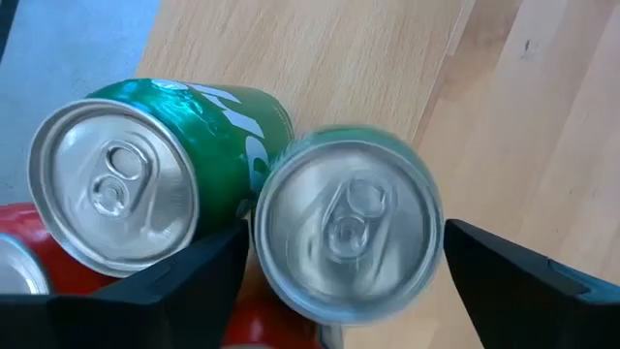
(1) Hand placement for shoving the green Sprite can seen at (153, 153) away from the gripper: left or right side of it, from the camera's view?
Solution: Right
(2) Cropping steadily from the right border, which object starts losing pixels first: the red can seen at (72, 279) or the slim can seen at (350, 219)?
Solution: The slim can
(3) If the image's left-right axis were reversed, which side of the slim can seen at (350, 219) would the red can seen at (72, 279) be on: left or right?
Solution: Right
(4) With the picture turned half a revolution, where would the gripper lie relative to the green Sprite can seen at (153, 153), right or left?
Solution: Left
(5) Using screen coordinates where y increases downward, is the dy needed to move a cursor from the green Sprite can seen at (153, 153) to the slim can seen at (350, 219) positive or negative?
Solution: Positive
